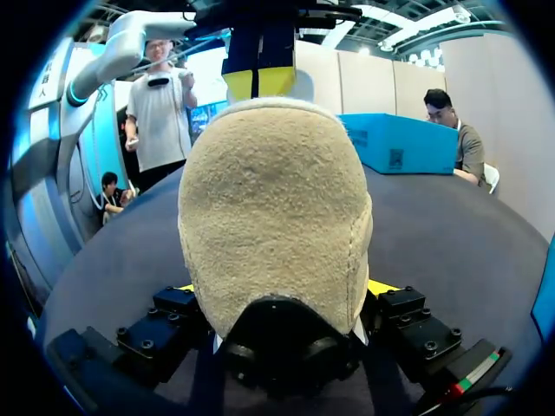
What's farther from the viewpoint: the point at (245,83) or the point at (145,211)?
the point at (145,211)
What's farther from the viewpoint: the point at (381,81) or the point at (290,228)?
the point at (381,81)
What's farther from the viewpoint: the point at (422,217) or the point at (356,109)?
the point at (356,109)
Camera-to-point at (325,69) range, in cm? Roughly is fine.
161 cm
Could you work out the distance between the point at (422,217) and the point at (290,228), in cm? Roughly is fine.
24 cm
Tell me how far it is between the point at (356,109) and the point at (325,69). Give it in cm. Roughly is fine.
64 cm
